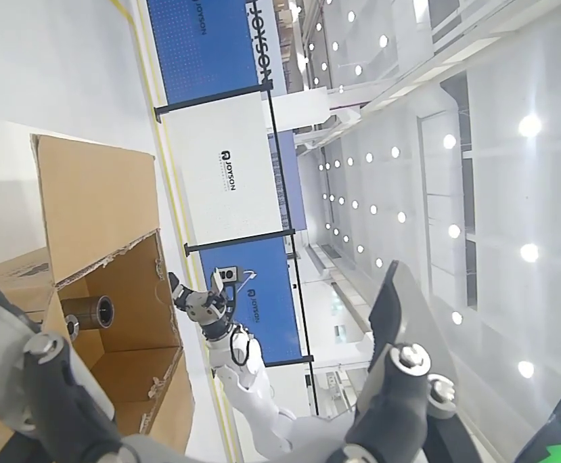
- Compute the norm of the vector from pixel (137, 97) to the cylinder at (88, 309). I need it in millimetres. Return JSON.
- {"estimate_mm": 2710}
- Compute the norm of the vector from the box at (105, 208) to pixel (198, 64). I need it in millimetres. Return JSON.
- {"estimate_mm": 3108}
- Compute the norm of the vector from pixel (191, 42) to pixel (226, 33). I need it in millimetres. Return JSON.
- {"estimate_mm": 326}
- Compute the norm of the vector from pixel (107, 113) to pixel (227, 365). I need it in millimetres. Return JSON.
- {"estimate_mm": 2044}
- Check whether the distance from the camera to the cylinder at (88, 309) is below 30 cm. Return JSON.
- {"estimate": false}
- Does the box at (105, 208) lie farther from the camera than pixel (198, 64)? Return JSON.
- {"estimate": false}
